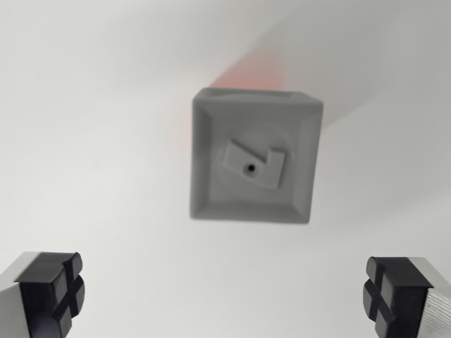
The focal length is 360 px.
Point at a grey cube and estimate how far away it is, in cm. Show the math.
Pixel: (256, 137)
Edges: (192, 152), (315, 158)
Apparent span = sqrt((315 - 192)**2 + (158 - 152)**2) = 123 px
Physical span ~ 5.3 cm
Depth = focal length * physical span / apparent span = 360 * 5.3 / 123 = 15.5 cm
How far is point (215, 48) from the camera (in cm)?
24.1
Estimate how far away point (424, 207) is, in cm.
27.3
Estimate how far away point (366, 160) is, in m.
0.26
